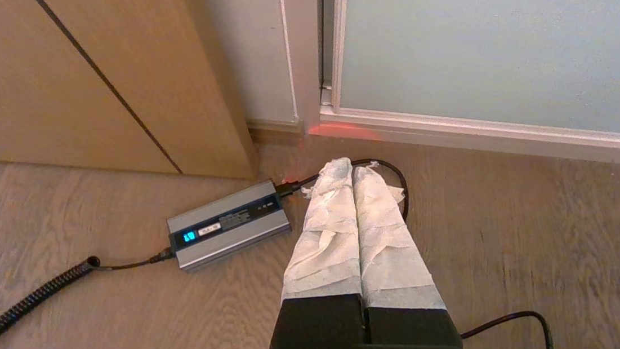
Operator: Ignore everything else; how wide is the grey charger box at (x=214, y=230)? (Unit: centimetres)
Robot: Probably around 10.1 cm.
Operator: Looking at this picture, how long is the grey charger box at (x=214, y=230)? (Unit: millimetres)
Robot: I'd put the grey charger box at (x=214, y=230) at 210 mm.
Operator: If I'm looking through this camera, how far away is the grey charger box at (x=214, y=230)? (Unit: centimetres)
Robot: It's 66.2 cm away.
